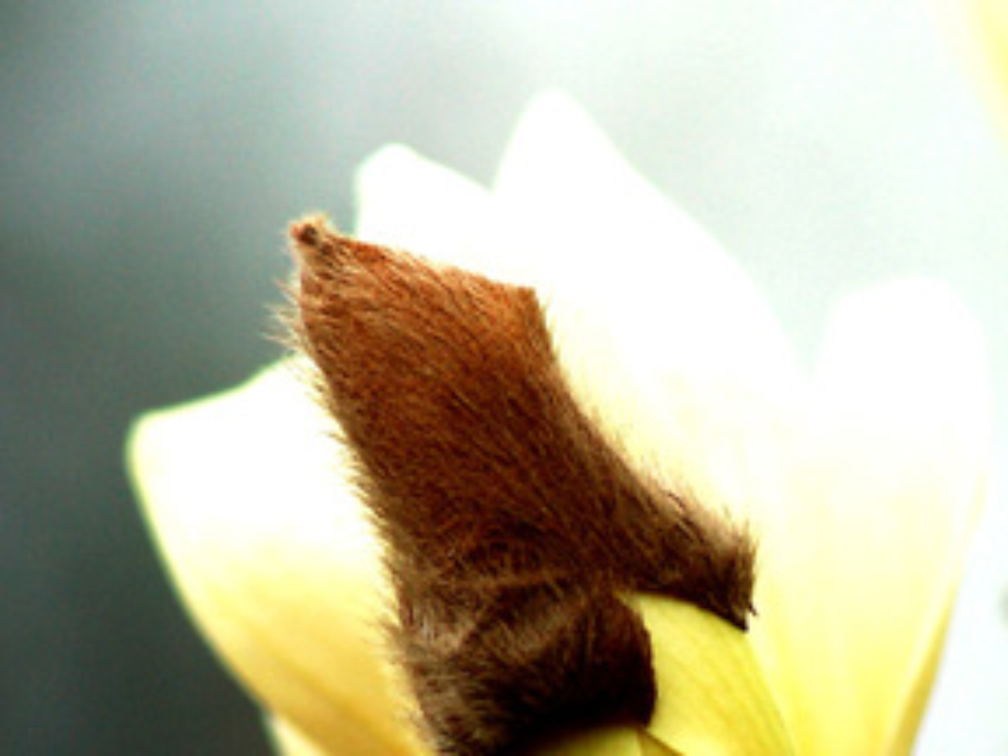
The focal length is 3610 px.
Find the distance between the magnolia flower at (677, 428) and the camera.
22.7 cm
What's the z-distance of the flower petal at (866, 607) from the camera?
24.1 cm
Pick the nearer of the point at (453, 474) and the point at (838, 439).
the point at (453, 474)
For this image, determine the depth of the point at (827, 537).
24.1 cm
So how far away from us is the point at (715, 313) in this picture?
24.2 cm
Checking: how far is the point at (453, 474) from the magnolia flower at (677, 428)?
2.8 cm
